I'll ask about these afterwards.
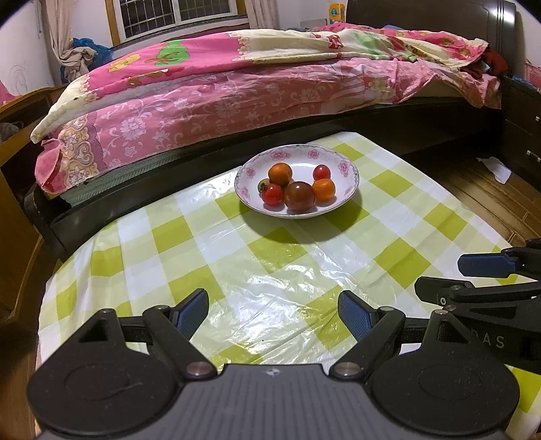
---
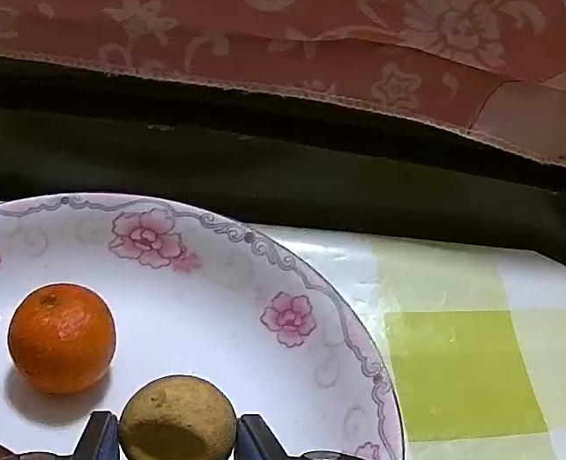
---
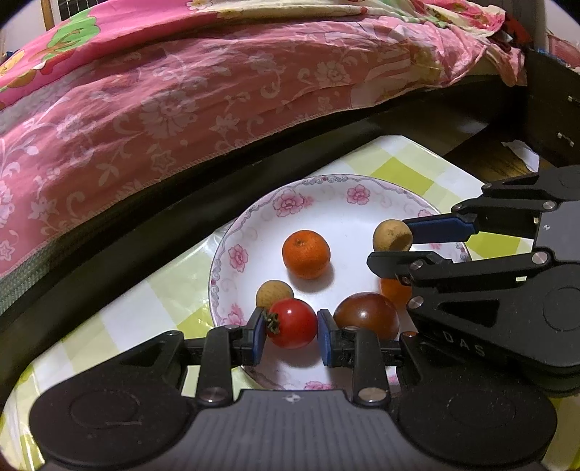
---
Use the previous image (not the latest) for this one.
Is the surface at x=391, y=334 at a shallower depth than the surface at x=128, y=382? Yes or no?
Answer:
no
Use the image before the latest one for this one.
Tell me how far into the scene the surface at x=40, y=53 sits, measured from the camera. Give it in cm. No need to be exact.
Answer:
Approximately 24cm.
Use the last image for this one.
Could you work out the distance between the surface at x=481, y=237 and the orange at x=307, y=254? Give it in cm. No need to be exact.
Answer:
Roughly 17cm in a straight line.
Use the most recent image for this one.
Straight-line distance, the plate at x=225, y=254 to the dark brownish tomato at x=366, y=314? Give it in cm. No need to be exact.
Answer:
Around 11cm, point to point.
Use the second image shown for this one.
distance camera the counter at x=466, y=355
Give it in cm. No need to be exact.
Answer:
Roughly 24cm.
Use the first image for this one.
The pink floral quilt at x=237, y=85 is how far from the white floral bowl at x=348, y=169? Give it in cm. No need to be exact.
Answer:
Close to 24cm.
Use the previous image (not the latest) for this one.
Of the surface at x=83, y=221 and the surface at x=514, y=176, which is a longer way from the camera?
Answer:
the surface at x=514, y=176
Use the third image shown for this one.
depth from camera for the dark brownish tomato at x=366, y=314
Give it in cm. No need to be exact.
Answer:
That's 14cm.
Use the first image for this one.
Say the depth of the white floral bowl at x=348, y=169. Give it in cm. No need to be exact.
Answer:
37cm, roughly.
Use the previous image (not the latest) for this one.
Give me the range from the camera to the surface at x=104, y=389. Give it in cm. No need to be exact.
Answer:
Somewhere near 20cm.
